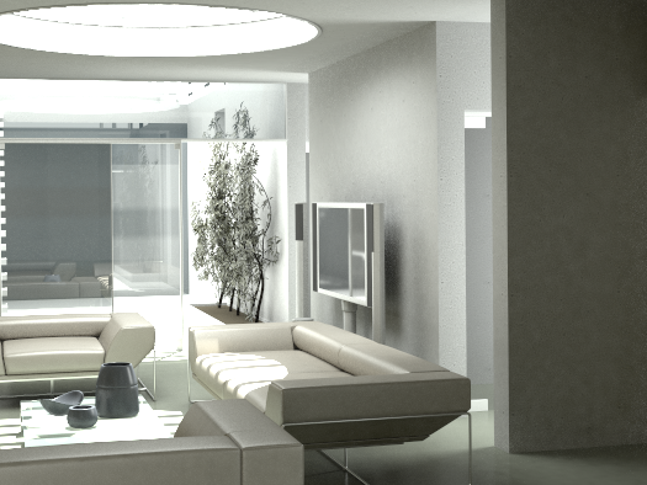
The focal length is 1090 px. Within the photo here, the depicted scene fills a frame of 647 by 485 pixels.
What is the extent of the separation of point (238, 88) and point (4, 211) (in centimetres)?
262

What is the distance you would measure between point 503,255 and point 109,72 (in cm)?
496

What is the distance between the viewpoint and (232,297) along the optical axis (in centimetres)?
1268

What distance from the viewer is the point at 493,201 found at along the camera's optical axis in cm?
660

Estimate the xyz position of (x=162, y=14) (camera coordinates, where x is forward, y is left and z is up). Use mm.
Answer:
(8524, 1273, 1802)

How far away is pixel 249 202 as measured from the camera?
11653mm

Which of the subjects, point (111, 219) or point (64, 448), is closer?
point (64, 448)

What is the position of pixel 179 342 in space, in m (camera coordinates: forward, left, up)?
(10.92, 1.44, -1.00)

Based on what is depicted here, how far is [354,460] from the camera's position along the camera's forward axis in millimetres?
6313

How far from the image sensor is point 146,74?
10.3 metres

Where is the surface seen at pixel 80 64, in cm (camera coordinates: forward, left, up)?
(946, 213, 156)

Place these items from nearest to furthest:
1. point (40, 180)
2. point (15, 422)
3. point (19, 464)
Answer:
point (19, 464)
point (15, 422)
point (40, 180)

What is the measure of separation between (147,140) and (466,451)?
17.7ft

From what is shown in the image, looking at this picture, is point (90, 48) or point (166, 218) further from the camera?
point (166, 218)

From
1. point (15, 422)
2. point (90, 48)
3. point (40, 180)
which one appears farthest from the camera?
point (40, 180)

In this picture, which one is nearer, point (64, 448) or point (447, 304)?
point (64, 448)

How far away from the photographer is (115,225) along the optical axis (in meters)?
10.7

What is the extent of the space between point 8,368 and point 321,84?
12.9 feet

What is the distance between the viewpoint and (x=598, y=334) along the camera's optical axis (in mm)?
6630

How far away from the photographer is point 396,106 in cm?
815

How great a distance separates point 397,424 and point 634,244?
2.04m

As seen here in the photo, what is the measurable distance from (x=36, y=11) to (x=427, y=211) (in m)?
3.40

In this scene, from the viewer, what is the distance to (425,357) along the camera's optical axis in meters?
7.70
